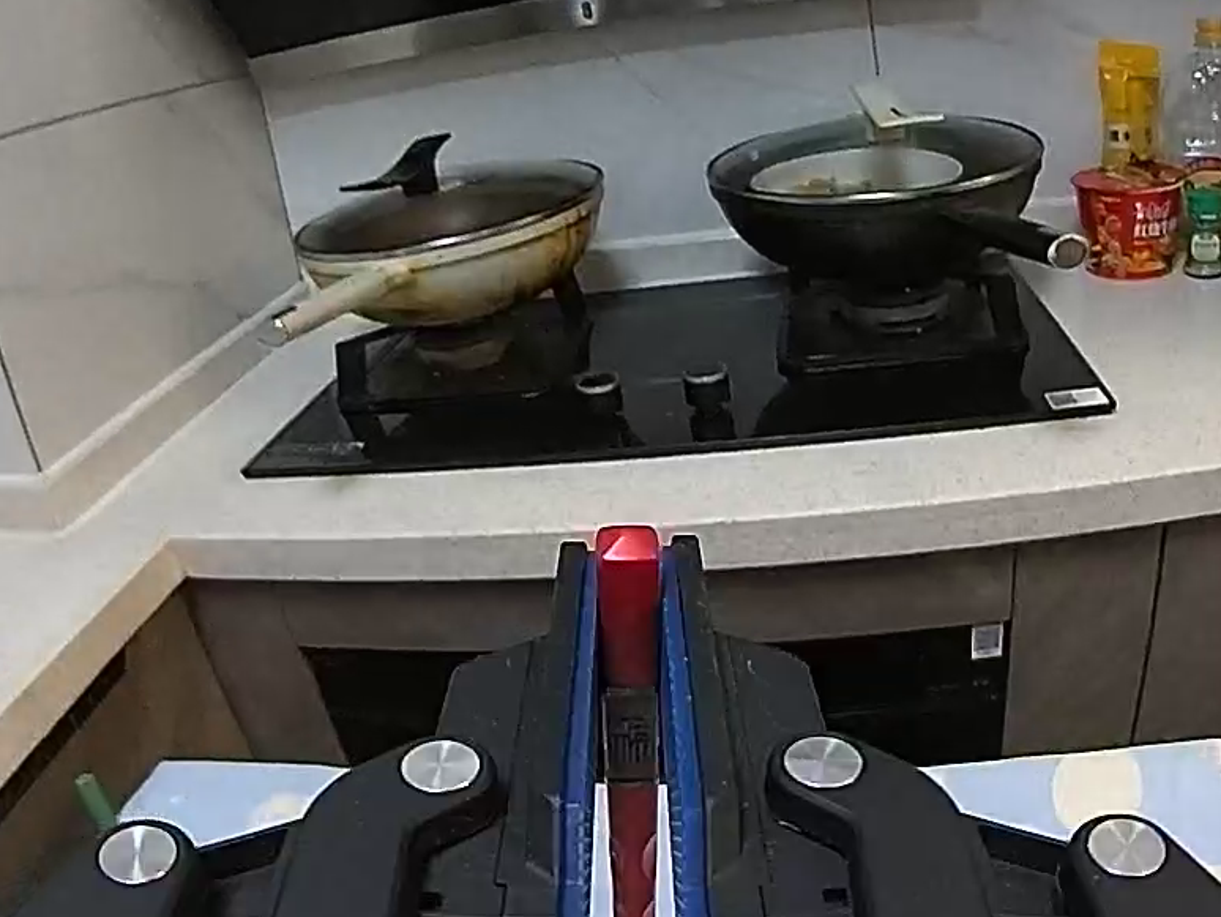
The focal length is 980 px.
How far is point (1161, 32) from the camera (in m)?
1.04
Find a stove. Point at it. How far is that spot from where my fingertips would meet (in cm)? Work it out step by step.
Where the fingertips would meet: pixel (640, 603), depth ~ 12.9 cm
Stove: pixel (418, 407), depth ~ 91.8 cm
Forward = object depth - fingertip depth = 91.8 - 12.9 = 78.9 cm
Right of the fingertips ~ -20.5 cm
Down from the fingertips ~ 3.5 cm
Straight-line distance = sqrt(forward**2 + right**2 + down**2) = sqrt(78.9**2 + (-20.5)**2 + 3.5**2) = 81.6 cm
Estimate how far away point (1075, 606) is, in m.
0.67
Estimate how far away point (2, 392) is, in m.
0.74
